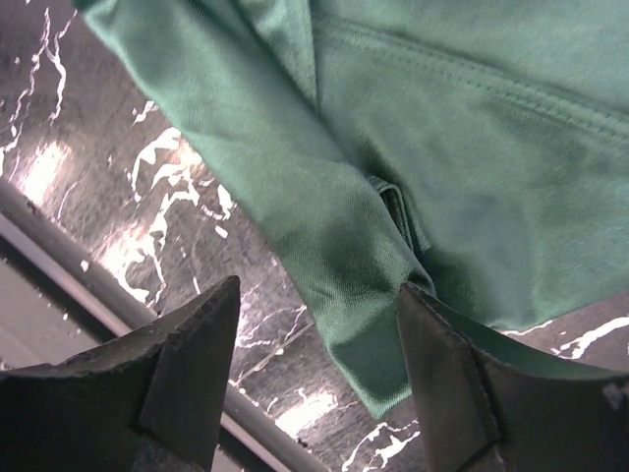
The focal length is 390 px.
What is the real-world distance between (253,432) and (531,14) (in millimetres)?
227

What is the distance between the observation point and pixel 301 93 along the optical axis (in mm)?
140

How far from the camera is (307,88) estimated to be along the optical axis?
0.140 metres

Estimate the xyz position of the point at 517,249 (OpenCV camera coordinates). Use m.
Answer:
(0.077, 0.003, 0.148)

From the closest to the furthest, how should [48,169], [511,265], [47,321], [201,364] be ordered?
1. [201,364]
2. [511,265]
3. [48,169]
4. [47,321]

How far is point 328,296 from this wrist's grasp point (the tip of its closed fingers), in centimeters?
0.9

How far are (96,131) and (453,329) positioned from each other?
6.52 inches

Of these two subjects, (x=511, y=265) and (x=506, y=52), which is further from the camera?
(x=511, y=265)

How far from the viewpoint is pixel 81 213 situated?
185 mm

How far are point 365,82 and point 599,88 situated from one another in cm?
7.7

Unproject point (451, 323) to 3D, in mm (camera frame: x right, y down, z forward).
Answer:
(34, 21, 99)

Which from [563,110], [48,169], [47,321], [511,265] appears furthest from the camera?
[47,321]

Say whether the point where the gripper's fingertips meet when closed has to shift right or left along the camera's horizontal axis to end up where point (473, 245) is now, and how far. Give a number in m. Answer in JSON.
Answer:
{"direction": "right", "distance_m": 0.063}

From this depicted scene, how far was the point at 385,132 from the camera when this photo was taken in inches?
5.63

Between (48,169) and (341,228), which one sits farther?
(48,169)

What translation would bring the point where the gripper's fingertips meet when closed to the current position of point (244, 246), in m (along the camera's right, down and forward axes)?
(-0.031, -0.017, 0.023)

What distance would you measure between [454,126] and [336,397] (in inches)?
5.40

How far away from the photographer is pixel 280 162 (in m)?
0.134

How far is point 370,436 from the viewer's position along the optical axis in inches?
7.72

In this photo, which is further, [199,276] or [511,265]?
[199,276]

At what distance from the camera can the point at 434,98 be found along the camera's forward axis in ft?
0.445

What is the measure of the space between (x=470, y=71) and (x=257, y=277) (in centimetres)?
11.9

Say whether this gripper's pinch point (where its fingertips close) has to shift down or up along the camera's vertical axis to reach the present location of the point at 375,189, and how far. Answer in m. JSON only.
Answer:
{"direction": "up", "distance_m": 0.037}

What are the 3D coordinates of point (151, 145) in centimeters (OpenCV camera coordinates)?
(-7.2, -4.1, 16.5)

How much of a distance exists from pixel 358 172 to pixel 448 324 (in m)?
0.060

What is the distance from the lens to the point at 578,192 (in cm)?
13.6

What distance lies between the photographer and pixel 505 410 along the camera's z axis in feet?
0.209
